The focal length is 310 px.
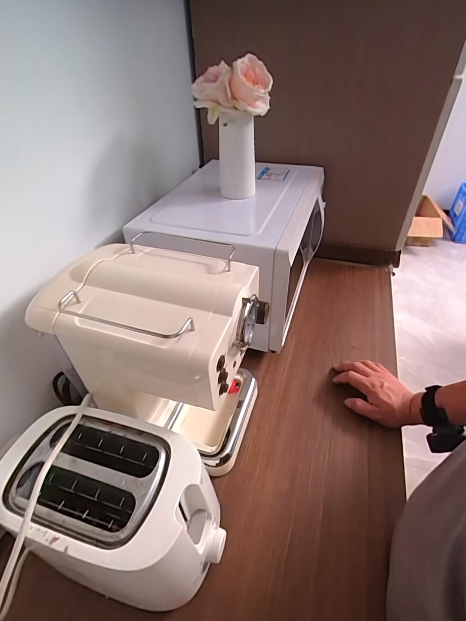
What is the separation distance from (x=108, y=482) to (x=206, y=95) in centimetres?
58.4

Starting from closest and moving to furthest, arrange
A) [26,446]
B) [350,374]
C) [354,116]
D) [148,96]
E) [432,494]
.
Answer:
1. [432,494]
2. [26,446]
3. [350,374]
4. [148,96]
5. [354,116]

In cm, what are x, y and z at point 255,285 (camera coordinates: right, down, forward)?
(3.3, -3.7, 45.2)

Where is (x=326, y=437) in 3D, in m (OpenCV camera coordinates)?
(0.160, 0.219, 0.539)

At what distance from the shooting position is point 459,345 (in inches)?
65.88

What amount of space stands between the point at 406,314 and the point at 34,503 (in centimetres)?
204.8

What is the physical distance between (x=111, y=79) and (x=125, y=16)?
5.53 inches

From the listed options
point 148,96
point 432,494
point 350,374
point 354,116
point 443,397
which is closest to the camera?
point 432,494

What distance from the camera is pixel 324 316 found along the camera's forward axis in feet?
2.539

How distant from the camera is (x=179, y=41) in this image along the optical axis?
645 millimetres

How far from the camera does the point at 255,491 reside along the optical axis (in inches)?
18.97

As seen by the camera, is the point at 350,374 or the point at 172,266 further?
the point at 350,374

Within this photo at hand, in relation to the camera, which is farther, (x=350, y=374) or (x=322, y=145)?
(x=322, y=145)

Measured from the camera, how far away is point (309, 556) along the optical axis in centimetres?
41.7

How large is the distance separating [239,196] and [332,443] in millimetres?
508

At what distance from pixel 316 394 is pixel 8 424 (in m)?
0.534

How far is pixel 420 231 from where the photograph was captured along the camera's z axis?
237.3cm

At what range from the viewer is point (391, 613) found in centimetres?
33.1

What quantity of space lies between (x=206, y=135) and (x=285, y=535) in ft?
2.811

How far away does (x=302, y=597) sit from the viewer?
0.386m

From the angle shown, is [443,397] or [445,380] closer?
[443,397]

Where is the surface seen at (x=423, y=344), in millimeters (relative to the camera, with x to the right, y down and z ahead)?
(1031, 186, 1697)

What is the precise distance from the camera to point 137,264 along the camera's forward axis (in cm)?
43.6
